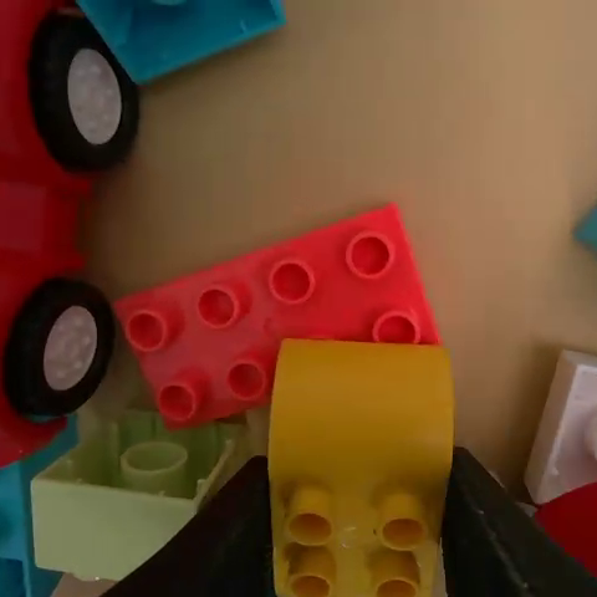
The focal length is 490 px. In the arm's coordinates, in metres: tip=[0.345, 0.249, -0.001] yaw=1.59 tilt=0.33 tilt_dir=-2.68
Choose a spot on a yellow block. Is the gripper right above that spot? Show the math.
Yellow block: pixel (362, 403)
Spot straight below the gripper: (358, 479)
Offset right in the image ≈ 0.001 m
Offset up in the image ≈ 0.019 m
Image right, in the arm's axes = (cos(yaw), sin(yaw)) = (cos(1.59), sin(1.59)) = (-0.019, 1.000)
Image up, in the arm's axes = (-sin(yaw), cos(yaw)) = (-1.000, -0.019)
Move = offset right · image right + offset up · image up = 0.001 · (-0.019, 1.000) + 0.019 · (-1.000, -0.019) = (-0.019, 0.001) m
Target = tip + move = (0.345, 0.249) + (-0.019, 0.001) = (0.326, 0.250) m
Distance to move = √((-0.019)² + 0.001²) = 0.019 m
Lined up (within 0.02 m)? 0.019 < 0.02, so yes
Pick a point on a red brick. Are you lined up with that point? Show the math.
Red brick: pixel (265, 312)
Spot straight below the gripper: (358, 479)
Offset right in the image ≈ -0.020 m
Offset up in the image ≈ 0.031 m
Image right, in the arm's axes = (cos(yaw), sin(yaw)) = (cos(1.59), sin(1.59)) = (-0.019, 1.000)
Image up, in the arm's axes = (-sin(yaw), cos(yaw)) = (-1.000, -0.019)
Move = offset right · image right + offset up · image up = -0.020 · (-0.019, 1.000) + 0.031 · (-1.000, -0.019) = (-0.031, -0.021) m
Target = tip + move = (0.345, 0.249) + (-0.031, -0.021) = (0.314, 0.228) m
Distance to move = √((-0.031)² + (-0.021)²) = 0.037 m
Lined up (within 0.02 m)? 0.037 ≥ 0.02, so no
